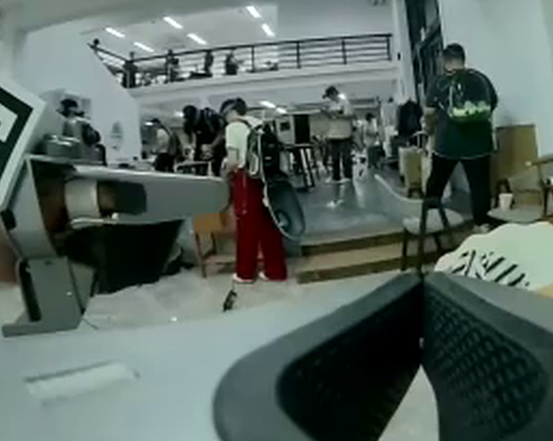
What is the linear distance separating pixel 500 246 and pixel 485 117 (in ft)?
3.38

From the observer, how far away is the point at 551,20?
51.70 inches

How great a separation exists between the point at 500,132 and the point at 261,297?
7.906 feet

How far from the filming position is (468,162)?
7.364 ft

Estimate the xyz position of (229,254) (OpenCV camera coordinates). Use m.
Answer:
(-0.442, 0.324, 3.363)

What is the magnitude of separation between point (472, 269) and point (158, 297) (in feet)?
7.82

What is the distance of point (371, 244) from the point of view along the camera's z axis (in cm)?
281.7

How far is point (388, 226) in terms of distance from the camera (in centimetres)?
289.6

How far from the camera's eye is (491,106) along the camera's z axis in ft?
6.29

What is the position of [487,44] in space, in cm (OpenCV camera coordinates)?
(186.9, -159.0, 225.3)

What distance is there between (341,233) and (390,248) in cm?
51.0

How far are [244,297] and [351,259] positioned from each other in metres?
0.85

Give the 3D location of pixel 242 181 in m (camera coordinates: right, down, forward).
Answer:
(-0.279, -0.302, 2.783)

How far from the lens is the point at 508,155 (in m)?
2.29

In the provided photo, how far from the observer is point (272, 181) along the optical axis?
2.84 metres

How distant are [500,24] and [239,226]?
2799 millimetres

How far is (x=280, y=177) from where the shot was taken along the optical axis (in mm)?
2860

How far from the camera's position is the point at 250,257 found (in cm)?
286.3
